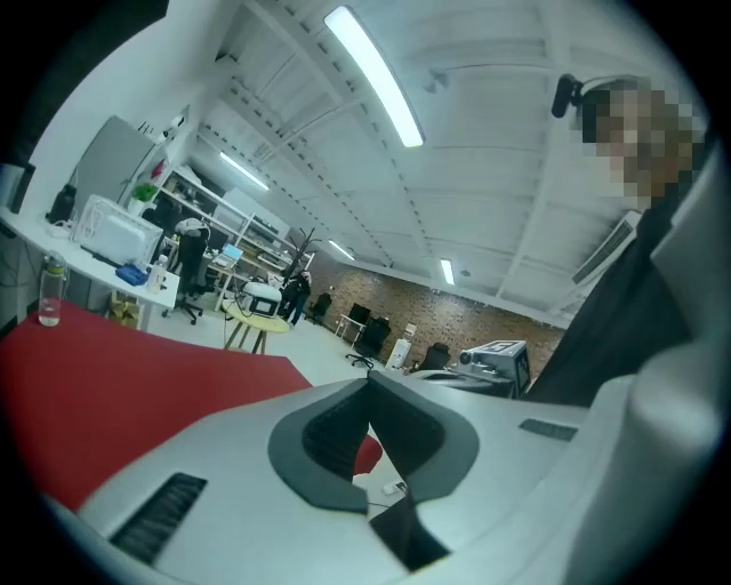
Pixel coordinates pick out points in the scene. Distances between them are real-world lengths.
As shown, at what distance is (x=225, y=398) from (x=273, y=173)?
4149 mm

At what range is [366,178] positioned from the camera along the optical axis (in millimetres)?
2396

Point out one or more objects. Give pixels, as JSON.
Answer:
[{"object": "red cloth", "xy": [125, 376]}, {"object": "bottle", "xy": [47, 294]}]

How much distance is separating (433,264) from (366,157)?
115.77 inches

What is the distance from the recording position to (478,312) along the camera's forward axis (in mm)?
4158

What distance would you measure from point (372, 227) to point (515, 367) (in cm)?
404.4

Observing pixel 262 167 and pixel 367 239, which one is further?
pixel 367 239

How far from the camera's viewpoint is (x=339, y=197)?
315.0 cm

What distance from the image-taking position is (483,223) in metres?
2.184

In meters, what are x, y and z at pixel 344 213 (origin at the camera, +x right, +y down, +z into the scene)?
(-0.476, -1.725, 3.495)

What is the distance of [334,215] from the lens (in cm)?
394.7

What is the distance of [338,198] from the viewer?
3207 millimetres

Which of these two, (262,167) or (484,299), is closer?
(262,167)

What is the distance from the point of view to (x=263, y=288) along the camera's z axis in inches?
52.28

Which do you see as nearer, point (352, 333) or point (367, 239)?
point (367, 239)

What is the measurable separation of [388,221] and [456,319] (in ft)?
10.237

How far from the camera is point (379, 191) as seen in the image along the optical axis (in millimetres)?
2559

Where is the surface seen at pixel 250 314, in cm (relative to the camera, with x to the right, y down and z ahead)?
(-92.8, 17.4, 122.9)
